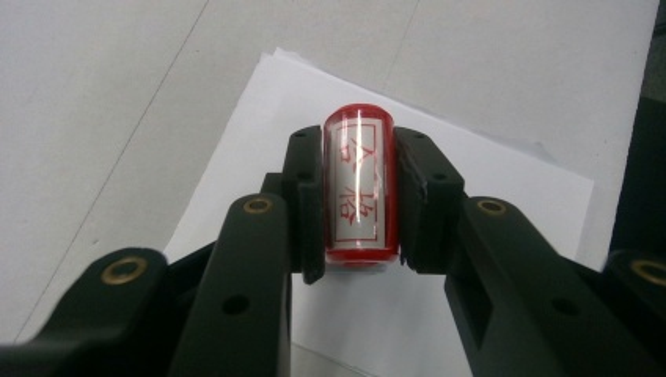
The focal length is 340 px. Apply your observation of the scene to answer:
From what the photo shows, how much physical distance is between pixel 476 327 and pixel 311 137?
67 mm

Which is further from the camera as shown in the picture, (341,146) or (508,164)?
(508,164)

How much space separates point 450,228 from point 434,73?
94 millimetres

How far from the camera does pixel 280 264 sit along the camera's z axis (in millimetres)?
62

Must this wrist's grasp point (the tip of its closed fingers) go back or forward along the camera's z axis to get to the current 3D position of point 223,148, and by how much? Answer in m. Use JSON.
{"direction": "forward", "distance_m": 0.035}

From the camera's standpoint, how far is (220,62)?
15.2cm

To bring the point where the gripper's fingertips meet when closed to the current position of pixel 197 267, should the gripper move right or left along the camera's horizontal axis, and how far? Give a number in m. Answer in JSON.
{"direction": "left", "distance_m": 0.035}

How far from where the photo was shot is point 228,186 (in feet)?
0.455

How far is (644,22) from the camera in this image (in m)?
0.163

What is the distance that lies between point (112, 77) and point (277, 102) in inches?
2.93

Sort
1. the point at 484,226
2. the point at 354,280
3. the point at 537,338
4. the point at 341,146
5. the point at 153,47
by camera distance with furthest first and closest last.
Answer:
the point at 153,47 → the point at 354,280 → the point at 341,146 → the point at 484,226 → the point at 537,338

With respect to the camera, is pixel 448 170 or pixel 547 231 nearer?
pixel 448 170

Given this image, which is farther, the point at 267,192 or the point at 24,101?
the point at 24,101

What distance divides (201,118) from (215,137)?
0.035 feet

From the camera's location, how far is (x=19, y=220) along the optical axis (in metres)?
0.135

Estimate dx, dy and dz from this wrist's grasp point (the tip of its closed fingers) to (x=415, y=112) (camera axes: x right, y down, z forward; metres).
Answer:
(0.031, -0.029, 0.041)

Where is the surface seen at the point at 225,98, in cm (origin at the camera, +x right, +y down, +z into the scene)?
(-4.7, -4.0, 14.9)

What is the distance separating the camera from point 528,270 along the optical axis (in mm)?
60

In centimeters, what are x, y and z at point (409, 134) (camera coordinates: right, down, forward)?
(2.4, -1.7, 10.7)

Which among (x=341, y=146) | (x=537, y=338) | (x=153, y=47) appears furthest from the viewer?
(x=153, y=47)

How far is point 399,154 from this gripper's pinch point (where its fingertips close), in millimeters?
17

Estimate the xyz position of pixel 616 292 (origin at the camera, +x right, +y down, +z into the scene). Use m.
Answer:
(0.051, 0.019, 0.061)

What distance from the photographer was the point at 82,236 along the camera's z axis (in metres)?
0.134

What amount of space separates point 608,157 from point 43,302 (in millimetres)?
238

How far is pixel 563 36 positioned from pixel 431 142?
0.374 feet

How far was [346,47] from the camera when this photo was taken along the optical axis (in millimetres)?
156

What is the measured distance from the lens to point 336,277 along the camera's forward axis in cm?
13.2
